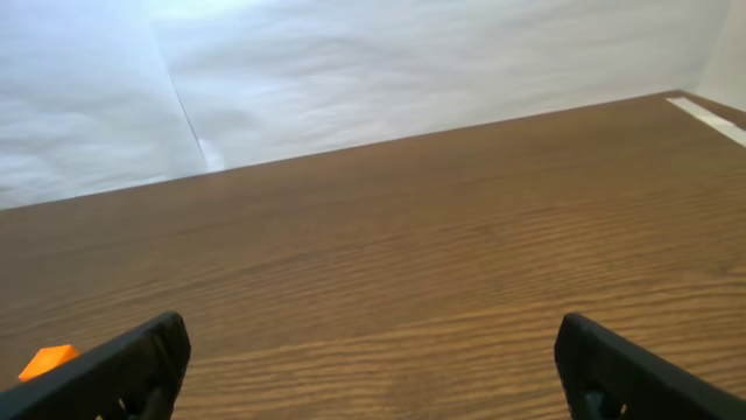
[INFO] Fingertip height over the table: 6.9 in.
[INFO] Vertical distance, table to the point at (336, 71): 4.9 in.
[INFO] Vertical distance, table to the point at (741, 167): 0.0 in.
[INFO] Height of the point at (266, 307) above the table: 0.0 in.
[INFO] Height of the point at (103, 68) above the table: 7.3 in.
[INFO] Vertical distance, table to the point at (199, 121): 3.4 in.
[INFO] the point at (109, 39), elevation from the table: 8.6 in.
